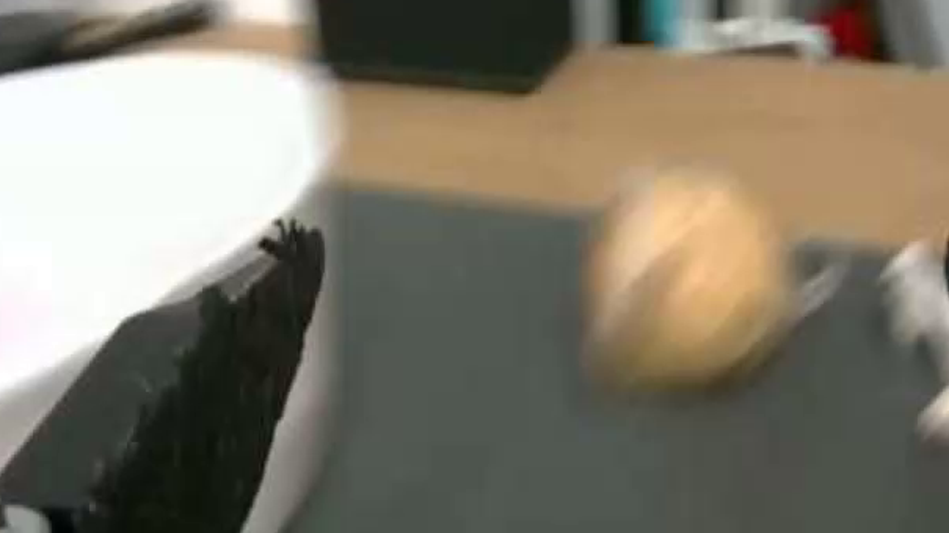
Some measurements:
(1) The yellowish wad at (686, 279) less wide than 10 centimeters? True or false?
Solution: true
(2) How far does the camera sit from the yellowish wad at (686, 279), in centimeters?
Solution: 29.0
